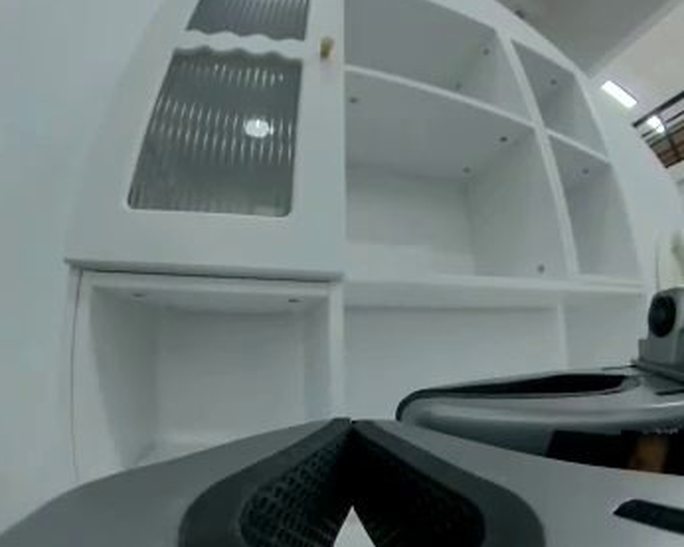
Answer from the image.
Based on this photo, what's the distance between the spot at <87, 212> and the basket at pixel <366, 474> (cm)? not in this picture
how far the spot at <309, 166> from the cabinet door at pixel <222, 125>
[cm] around 12.0 centimetres
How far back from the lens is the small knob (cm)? around 35.4 centimetres
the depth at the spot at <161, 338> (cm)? around 44.4 centimetres
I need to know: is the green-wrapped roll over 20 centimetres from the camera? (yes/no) not in this picture
